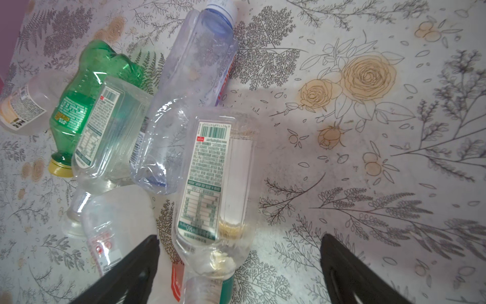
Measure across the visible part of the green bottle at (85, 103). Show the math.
Physical size ≈ 12.5 cm
Edge pixels: (55, 143), (122, 54)
Size in pixels = √((122 - 55)² + (143 - 54)²) = 111 px
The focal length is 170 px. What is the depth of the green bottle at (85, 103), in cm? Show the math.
Depth = focal length · physical size / size in pixels = 170 · 12.5 / 111 = 19.1 cm
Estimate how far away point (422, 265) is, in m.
0.12
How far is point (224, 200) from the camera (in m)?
0.11
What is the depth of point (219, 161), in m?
0.11
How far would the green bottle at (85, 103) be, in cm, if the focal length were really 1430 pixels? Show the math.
Depth = focal length · physical size / size in pixels = 1430 · 12.5 / 111 = 161.0 cm
